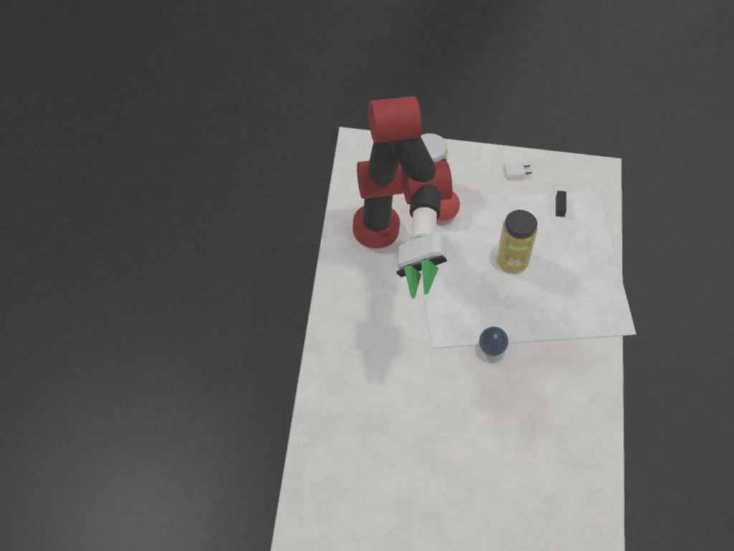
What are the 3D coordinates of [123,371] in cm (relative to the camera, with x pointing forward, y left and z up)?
(308.9, 60.2, -23.7)

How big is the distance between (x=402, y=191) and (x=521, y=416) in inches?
19.05

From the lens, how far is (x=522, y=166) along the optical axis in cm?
264.9

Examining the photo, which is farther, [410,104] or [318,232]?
[318,232]

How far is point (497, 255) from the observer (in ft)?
8.22

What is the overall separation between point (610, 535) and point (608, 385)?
0.30 metres

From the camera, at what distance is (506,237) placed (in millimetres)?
2427

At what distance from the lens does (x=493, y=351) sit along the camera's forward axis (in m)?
2.36

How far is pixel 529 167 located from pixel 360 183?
1.460 feet

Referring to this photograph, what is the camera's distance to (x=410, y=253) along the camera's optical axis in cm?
219.8

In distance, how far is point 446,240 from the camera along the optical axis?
2192mm

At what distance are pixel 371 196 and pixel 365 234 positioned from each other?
0.417 feet

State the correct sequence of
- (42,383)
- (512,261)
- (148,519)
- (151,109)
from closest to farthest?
(512,261)
(148,519)
(42,383)
(151,109)

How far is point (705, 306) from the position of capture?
3274mm

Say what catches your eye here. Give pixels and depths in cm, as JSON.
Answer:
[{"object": "jar", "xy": [517, 241], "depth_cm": 241.7}, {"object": "plug", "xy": [515, 170], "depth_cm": 264.2}]

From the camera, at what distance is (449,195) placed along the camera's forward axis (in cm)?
227.7

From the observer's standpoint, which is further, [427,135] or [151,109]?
[151,109]

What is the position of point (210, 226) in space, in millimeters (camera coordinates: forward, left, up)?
(3352, 420, 132)
